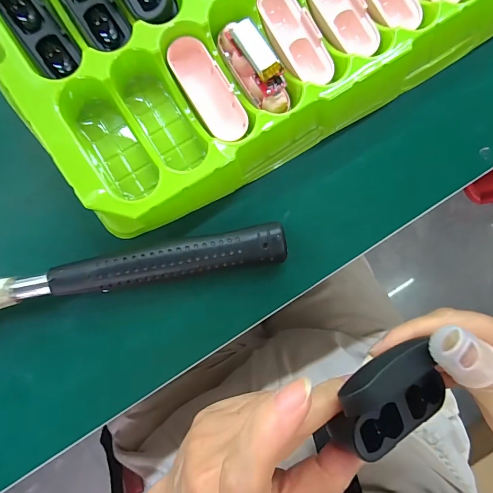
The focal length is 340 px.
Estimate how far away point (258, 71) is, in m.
0.19
